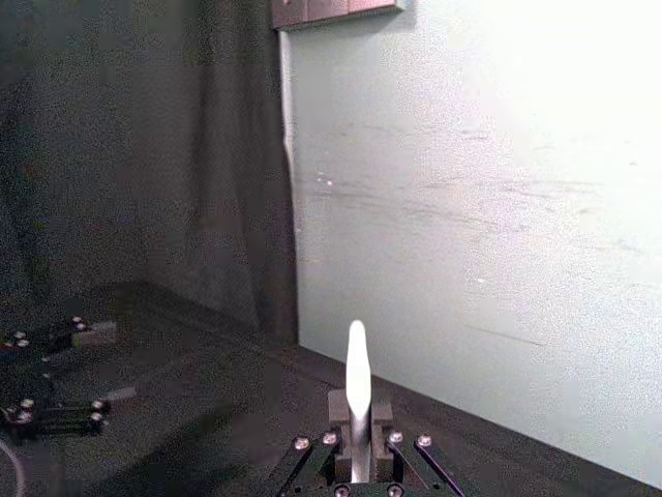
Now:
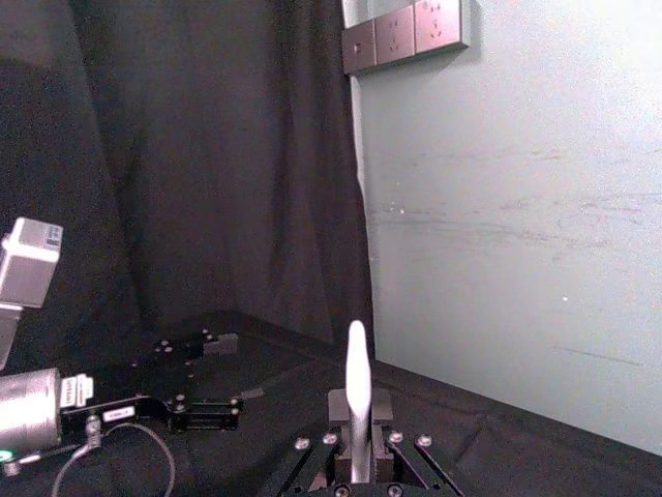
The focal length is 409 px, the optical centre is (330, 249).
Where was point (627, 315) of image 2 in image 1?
[534, 299]
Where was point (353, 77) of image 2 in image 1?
[282, 32]
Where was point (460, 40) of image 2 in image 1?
[395, 3]
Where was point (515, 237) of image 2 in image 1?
[438, 217]
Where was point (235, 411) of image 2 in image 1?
[96, 416]
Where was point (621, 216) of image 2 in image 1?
[537, 203]
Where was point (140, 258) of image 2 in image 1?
[27, 220]
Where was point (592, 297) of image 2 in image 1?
[504, 280]
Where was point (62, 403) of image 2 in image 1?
out of view
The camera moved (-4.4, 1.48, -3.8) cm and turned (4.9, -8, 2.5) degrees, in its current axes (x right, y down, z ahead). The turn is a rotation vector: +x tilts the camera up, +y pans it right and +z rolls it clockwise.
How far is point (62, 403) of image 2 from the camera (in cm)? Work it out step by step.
Same point in image 1: out of view, so can't triangulate
Estimated depth ≈ 30.9 cm
